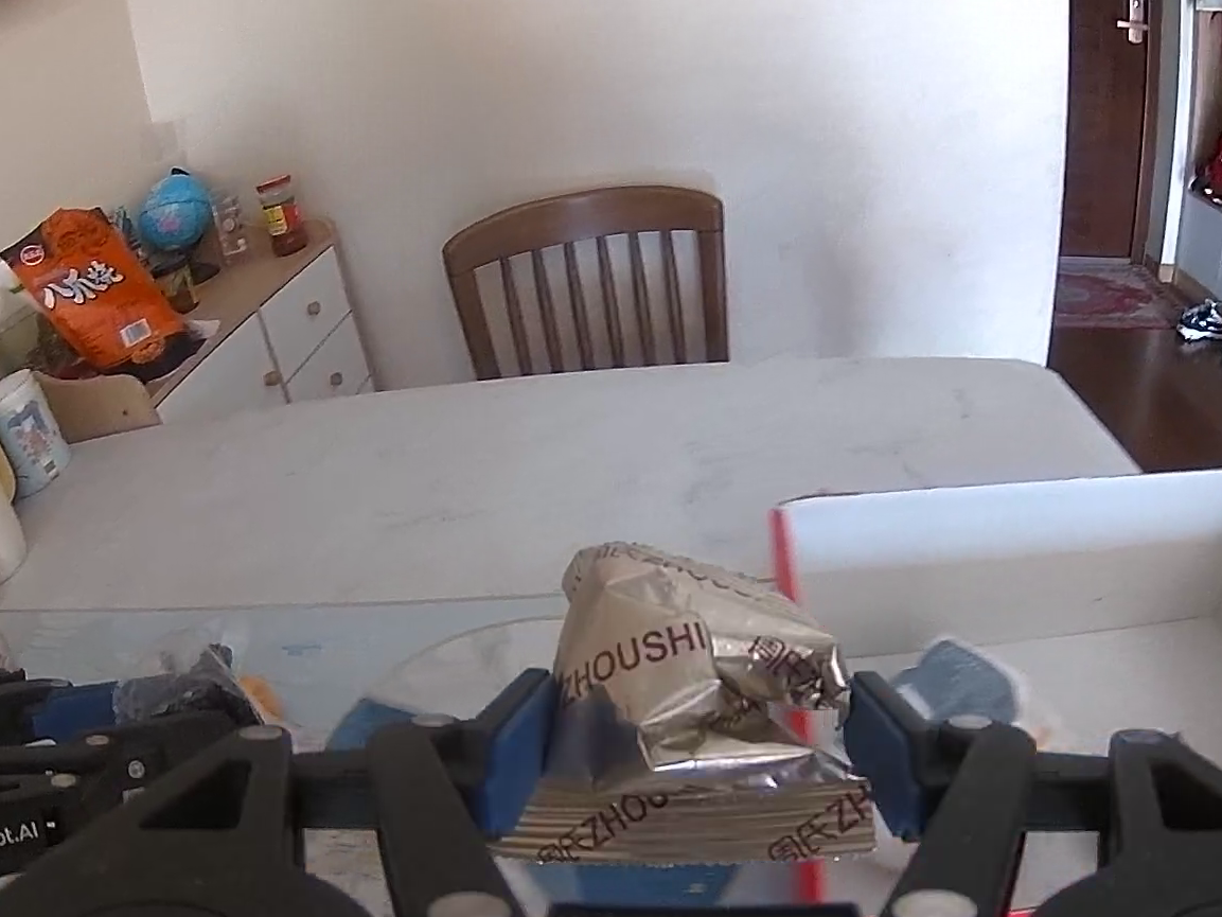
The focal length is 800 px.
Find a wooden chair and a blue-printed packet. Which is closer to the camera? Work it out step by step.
Wooden chair: pixel (586, 282), depth ≈ 126.6 cm
Blue-printed packet: pixel (968, 680), depth ≈ 34.2 cm
Depths: 34.2 < 126.6
Closer to the camera: blue-printed packet
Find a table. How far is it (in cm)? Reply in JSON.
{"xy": [533, 468], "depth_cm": 61.0}
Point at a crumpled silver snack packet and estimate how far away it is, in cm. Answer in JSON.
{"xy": [692, 701], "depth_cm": 12.8}
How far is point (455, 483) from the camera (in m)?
0.601
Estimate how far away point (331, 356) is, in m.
1.227
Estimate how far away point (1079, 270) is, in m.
2.708
